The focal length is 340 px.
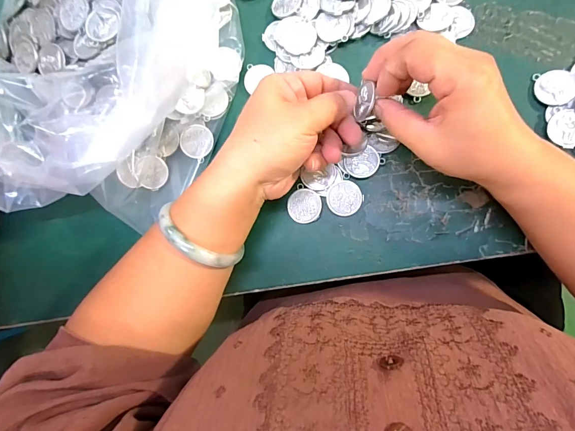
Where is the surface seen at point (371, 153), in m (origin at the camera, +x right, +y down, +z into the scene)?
(0.071, -0.052, 0.281)

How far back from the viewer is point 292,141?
219 mm

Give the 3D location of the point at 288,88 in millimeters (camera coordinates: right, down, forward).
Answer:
(1, -89, 238)

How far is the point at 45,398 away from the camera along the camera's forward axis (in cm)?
21.6

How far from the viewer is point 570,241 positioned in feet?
0.700

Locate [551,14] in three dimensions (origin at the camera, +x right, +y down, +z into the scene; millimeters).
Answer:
(220, -167, 268)

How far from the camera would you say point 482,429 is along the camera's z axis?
0.504 ft

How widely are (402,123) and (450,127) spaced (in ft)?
0.106

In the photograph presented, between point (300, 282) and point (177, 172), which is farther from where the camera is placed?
point (177, 172)

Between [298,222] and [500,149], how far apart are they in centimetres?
15.7

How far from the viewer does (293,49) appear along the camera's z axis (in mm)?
293

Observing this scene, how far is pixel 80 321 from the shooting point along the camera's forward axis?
0.247m

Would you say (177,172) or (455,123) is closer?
(455,123)

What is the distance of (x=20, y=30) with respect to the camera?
1.033 ft

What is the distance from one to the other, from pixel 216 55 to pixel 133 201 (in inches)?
5.87

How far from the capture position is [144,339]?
245 millimetres

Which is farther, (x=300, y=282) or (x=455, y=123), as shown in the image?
(x=300, y=282)

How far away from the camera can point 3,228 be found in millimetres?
343

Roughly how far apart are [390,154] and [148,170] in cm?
21.2

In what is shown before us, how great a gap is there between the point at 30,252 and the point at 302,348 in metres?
0.284

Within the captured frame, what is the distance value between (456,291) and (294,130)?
20.9 cm

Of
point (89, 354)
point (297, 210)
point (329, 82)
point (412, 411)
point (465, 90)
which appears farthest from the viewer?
point (297, 210)

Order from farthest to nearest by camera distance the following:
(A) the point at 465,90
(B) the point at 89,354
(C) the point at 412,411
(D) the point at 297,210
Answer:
(D) the point at 297,210 → (B) the point at 89,354 → (A) the point at 465,90 → (C) the point at 412,411
